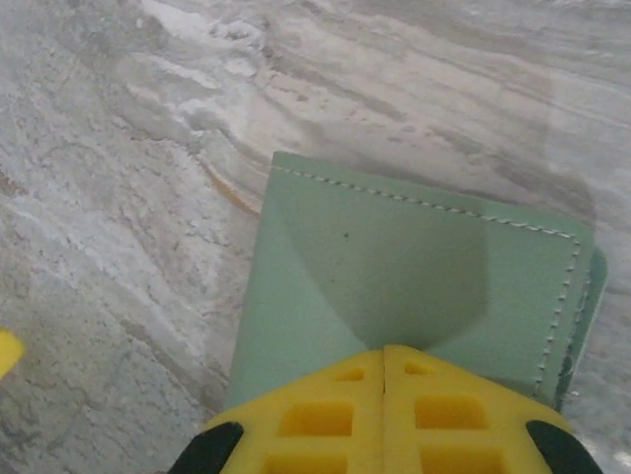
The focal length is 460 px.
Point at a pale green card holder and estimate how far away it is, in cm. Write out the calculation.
Location: (370, 261)
Endpoints: (250, 279), (582, 343)
Size in the image = √((582 − 250)² + (343 − 279)²) = 338 px
Actual size ≈ 7.7 cm
Distance from the camera = focal length × actual size ÷ size in the image = 460 × 7.7 ÷ 338 = 10.5 cm
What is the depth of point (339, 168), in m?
0.10
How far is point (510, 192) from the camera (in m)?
0.10
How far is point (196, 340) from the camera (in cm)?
13.6
